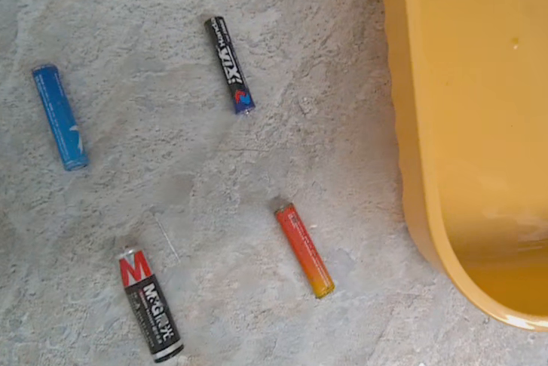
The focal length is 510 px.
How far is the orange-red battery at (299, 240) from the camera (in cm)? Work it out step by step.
True size ≈ 4.2 cm
Opposite edges: (282, 207), (327, 293)
Size in the image = √((327 - 282)² + (293 - 207)²) = 97 px
Depth = focal length × true size / size in the image = 510 × 4.2 / 97 = 22.1 cm
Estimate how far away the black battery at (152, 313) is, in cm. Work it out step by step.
True size ≈ 4.6 cm
Opposite edges: (126, 251), (171, 357)
Size in the image = √((171 - 126)² + (357 - 251)²) = 115 px
Depth = focal length × true size / size in the image = 510 × 4.6 / 115 = 20.4 cm
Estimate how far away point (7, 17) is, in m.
0.22
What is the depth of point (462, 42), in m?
0.26
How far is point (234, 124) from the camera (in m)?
0.23
